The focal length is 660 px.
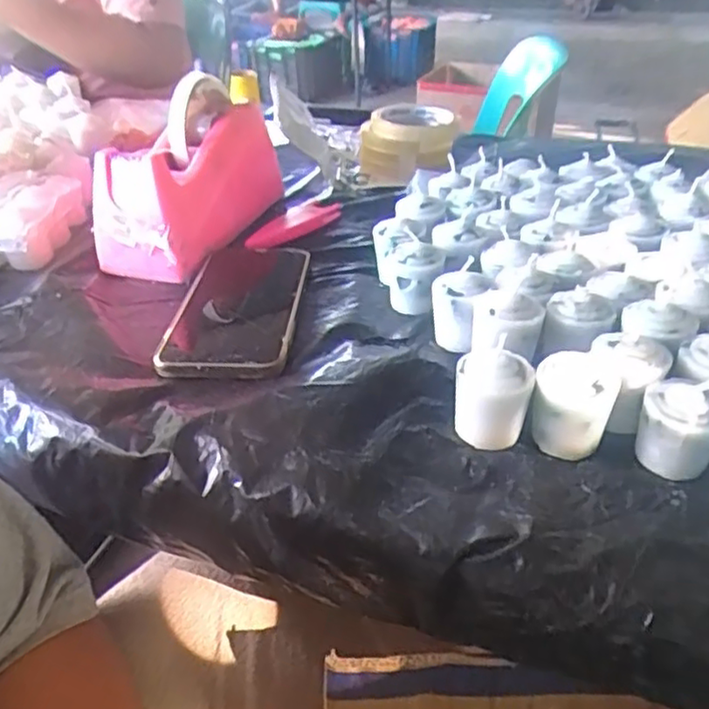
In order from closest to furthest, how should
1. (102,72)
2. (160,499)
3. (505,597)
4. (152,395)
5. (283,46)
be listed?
(505,597)
(160,499)
(152,395)
(102,72)
(283,46)

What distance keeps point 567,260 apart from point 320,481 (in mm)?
212

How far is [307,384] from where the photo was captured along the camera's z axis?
0.360 meters

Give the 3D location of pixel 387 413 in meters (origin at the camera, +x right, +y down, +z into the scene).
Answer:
(0.017, 0.031, 0.352)

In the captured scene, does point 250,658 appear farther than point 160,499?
Yes

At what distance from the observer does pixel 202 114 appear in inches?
21.28

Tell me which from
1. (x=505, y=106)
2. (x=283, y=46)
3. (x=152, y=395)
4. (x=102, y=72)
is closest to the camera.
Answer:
(x=152, y=395)

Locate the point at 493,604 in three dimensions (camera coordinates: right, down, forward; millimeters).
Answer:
(59, 106, 282)

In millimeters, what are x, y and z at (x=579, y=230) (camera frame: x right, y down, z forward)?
(149, -82, 440)

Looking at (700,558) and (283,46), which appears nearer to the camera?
(700,558)

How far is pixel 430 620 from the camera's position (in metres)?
0.299

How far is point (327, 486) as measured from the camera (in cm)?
31.2

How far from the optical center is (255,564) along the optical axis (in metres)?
0.325

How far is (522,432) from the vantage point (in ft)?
1.097

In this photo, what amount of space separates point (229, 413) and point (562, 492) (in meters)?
0.171

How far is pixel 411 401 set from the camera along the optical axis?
0.358 meters

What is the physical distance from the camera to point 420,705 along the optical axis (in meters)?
0.312

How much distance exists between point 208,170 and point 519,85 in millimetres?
804

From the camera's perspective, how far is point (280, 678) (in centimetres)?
38.0

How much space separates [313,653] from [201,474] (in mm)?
146

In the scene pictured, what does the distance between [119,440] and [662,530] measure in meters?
0.264

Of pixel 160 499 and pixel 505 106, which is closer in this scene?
pixel 160 499

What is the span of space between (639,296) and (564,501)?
14.0 centimetres
